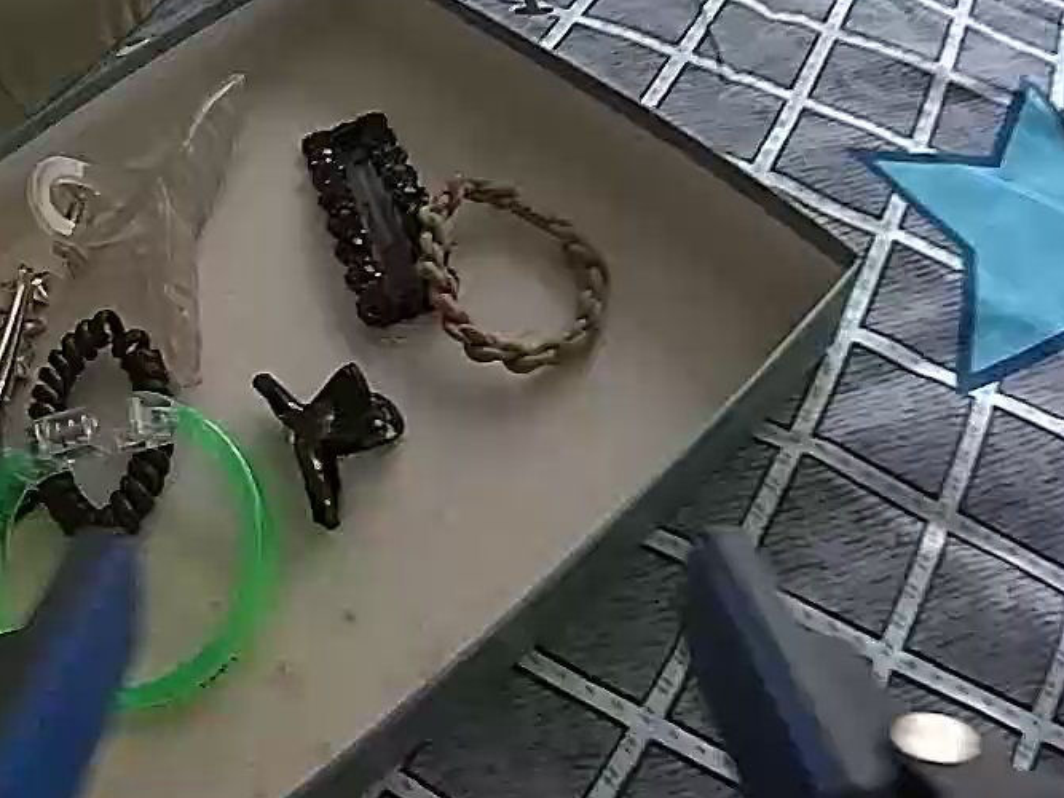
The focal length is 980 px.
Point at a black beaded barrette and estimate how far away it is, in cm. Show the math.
Pixel: (366, 182)
Edge pixels: (331, 235), (425, 204)
Span in pixels = sqrt((425 - 331)^2 + (235 - 204)^2) = 99 px
Actual span: about 2.8 cm
Distance = focal length * actual span / span in pixels = 980 * 2.8 / 99 = 27.7 cm
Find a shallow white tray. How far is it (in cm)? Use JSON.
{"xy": [508, 478], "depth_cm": 23.1}
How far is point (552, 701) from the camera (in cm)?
20.1
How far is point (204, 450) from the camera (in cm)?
24.6
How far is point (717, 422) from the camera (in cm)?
19.7
